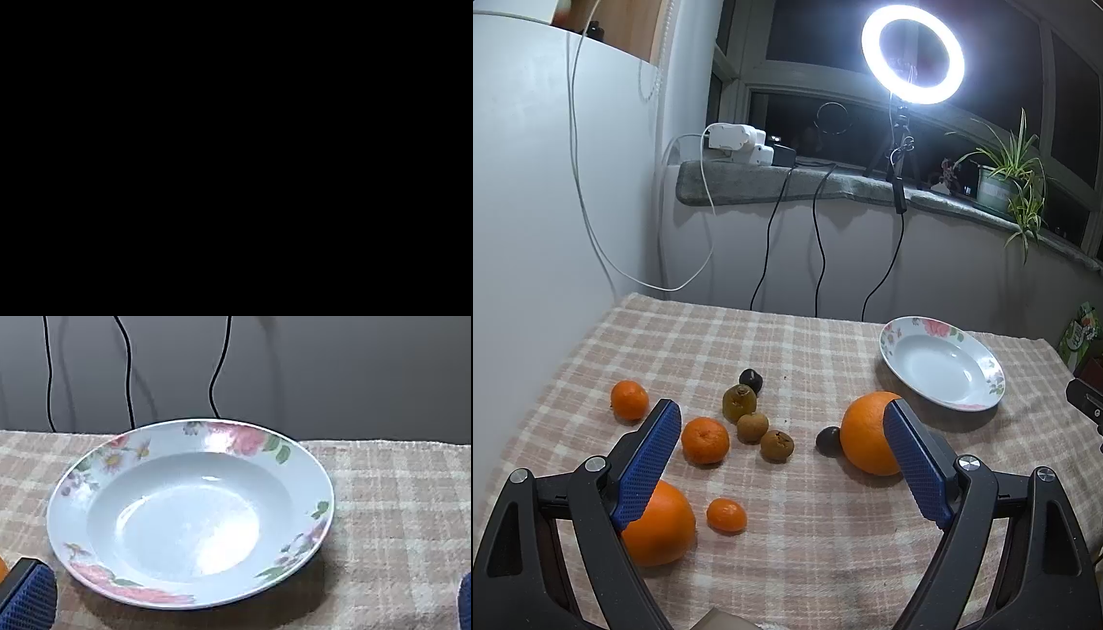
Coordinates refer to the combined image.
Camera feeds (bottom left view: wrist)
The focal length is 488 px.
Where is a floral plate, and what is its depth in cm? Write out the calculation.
Position in the image: (93, 483)
Edge pixels: (50, 542), (333, 486)
Apparent size = sqrt((333 - 50)^2 + (542 - 486)^2) = 288 px
Actual size: about 17.5 cm
Depth = focal length * actual size / apparent size = 488 * 17.5 / 288 = 29.7 cm
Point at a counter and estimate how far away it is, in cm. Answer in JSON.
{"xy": [409, 523], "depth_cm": 31.8}
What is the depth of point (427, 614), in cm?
24.6
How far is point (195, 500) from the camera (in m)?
0.328
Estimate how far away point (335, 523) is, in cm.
32.1
